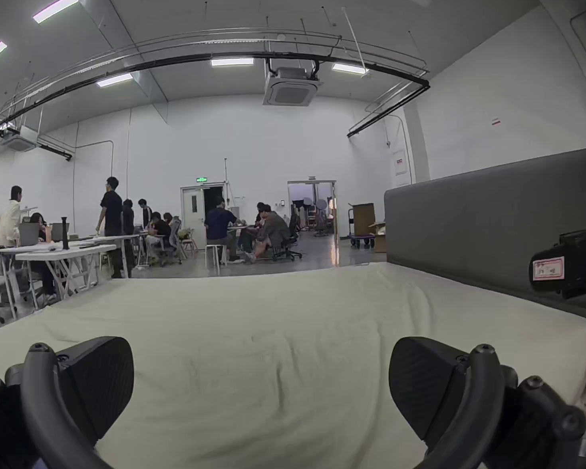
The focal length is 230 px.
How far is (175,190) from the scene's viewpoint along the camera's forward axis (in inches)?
255.57

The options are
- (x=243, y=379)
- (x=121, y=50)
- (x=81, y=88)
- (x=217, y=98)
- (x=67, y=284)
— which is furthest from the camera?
(x=217, y=98)

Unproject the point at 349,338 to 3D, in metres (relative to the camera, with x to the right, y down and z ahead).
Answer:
(0.165, 0.291, 0.594)

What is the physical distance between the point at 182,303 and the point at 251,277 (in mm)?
557

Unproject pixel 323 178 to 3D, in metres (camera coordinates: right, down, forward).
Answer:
(1.074, -1.881, 7.586)

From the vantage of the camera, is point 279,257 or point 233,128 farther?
point 233,128

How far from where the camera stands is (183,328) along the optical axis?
65.3cm

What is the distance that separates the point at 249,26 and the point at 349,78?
3.842 meters

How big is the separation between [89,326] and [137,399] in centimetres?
48.1

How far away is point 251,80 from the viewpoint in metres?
6.062

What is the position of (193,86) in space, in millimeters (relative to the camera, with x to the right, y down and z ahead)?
(-3027, -4748, 5736)

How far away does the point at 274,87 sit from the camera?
364.2cm

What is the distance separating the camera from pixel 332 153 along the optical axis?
7.603m

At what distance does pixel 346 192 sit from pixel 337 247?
2466 millimetres

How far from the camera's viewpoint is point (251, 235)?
454.9 cm

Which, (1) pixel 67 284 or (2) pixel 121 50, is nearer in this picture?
(1) pixel 67 284

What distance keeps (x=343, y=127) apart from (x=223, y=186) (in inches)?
189.28

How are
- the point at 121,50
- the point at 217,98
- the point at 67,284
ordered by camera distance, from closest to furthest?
the point at 67,284 → the point at 121,50 → the point at 217,98

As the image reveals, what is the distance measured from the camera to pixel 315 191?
7.709 m

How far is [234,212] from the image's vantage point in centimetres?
693.7

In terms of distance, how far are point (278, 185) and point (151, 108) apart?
534.6 cm

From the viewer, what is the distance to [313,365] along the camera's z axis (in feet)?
1.568
